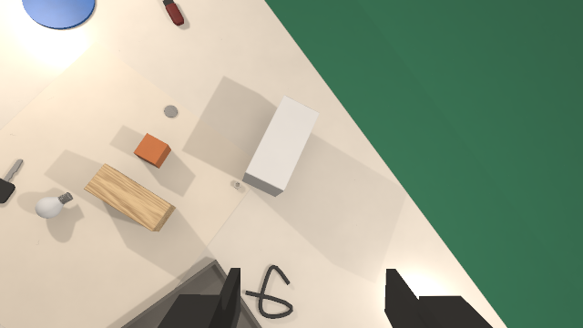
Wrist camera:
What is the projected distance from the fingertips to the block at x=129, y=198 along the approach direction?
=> Roughly 26.8 cm
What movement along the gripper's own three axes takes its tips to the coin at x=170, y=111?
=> Left 18.7 cm; up 9.5 cm; forward 35.8 cm
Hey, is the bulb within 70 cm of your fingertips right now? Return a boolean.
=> True
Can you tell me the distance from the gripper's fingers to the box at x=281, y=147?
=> Roughly 30.0 cm
